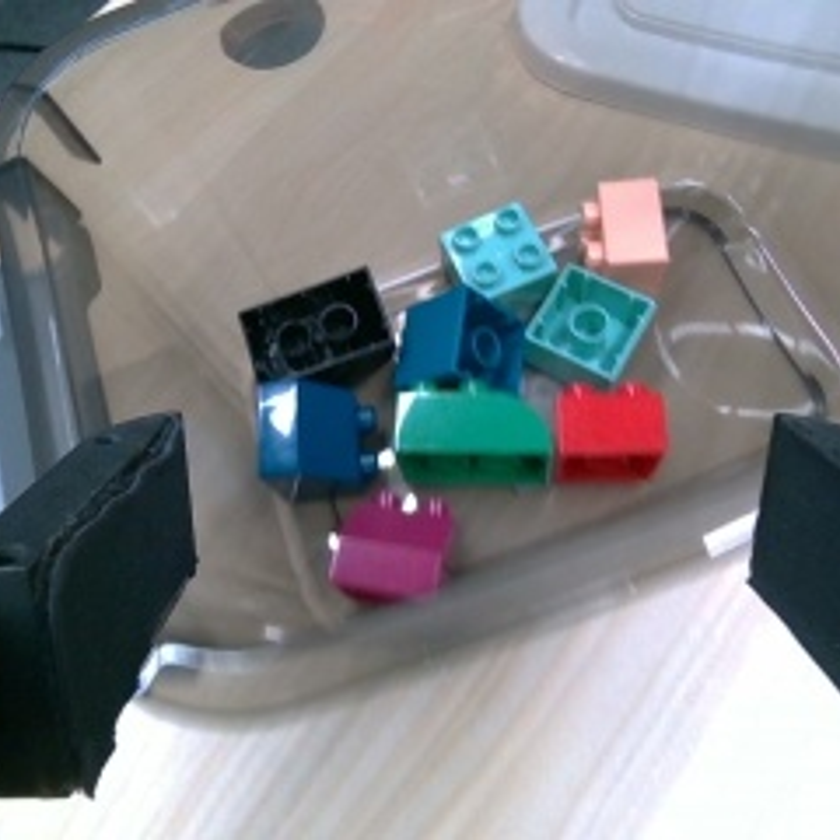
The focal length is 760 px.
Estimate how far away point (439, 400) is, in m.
0.234
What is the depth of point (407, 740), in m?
0.235
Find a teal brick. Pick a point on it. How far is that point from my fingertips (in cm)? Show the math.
Where the fingertips would meet: pixel (473, 470), depth ~ 11.4 cm
Teal brick: pixel (593, 320), depth ~ 25.2 cm
Forward = object depth - fingertip depth = 25.2 - 11.4 = 13.8 cm
Right of the fingertips ~ 5.1 cm
Down from the fingertips ~ -4.1 cm
Straight-line distance = sqrt(forward**2 + right**2 + down**2) = sqrt(13.8**2 + 5.1**2 + (-4.1)**2) = 15.3 cm
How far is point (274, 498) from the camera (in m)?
0.264
